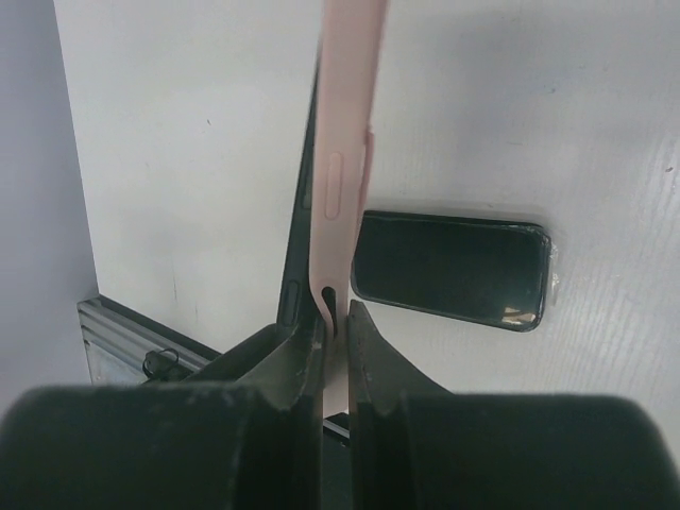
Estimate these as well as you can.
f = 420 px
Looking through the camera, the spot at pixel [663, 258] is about 9.4 inches away.
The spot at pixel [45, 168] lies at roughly 25.0 inches from the camera.
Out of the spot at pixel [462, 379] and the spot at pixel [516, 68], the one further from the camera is the spot at pixel [462, 379].
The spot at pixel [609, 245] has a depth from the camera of 10.0 inches.
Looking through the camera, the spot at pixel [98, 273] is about 25.8 inches away.
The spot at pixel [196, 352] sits 21.5 inches from the camera.
